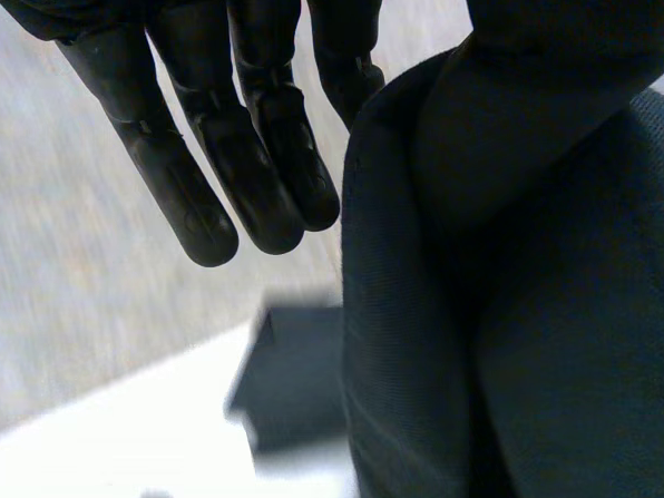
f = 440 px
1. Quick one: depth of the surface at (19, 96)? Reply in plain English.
The camera's distance to the surface at (19, 96) comes out to 48.2 centimetres.
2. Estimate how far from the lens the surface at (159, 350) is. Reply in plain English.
Along the camera's viewing axis, the surface at (159, 350) is 55.2 centimetres out.
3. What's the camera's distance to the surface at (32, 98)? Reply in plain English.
Seen from the camera, the surface at (32, 98) lies at a depth of 48.6 centimetres.
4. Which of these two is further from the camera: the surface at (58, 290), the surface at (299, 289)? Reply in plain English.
Seen from the camera, of the surface at (58, 290) and the surface at (299, 289) the further one is the surface at (299, 289).
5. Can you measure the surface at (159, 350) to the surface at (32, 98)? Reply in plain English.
The actual distance between the surface at (159, 350) and the surface at (32, 98) is close to 32.7 centimetres.
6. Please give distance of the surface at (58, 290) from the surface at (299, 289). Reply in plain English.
The 3D distance between the surface at (58, 290) and the surface at (299, 289) comes to 29.5 centimetres.
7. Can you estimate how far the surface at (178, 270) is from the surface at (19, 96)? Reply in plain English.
Taking depth into account, the surface at (19, 96) and the surface at (178, 270) are 25.9 centimetres apart.
